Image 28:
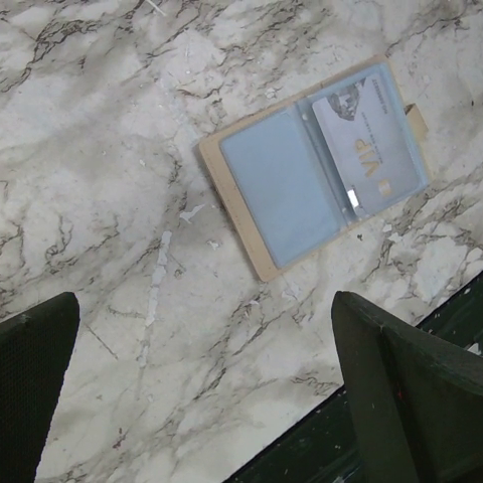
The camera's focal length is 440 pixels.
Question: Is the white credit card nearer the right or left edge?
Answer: right

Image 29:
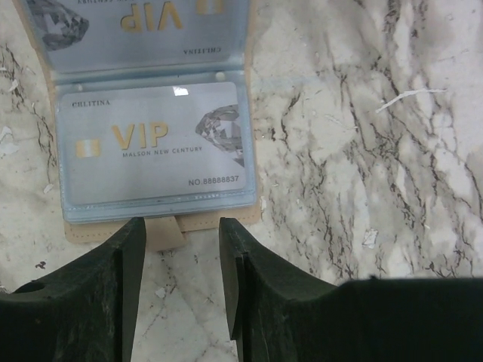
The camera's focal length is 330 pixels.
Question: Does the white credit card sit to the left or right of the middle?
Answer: left

